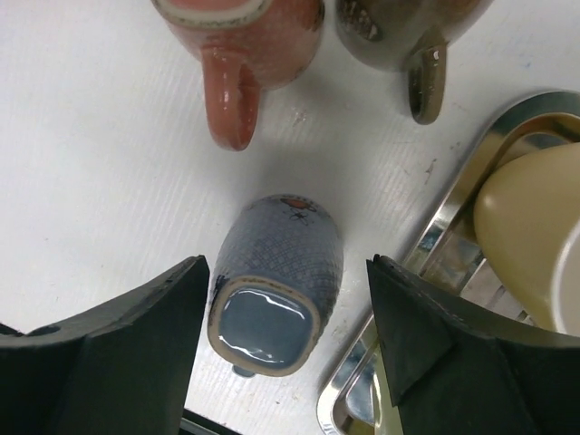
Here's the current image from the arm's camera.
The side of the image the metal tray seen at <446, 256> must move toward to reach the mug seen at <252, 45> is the left.
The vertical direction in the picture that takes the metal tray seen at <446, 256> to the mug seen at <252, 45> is up.
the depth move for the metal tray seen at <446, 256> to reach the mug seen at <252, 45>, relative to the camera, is closer
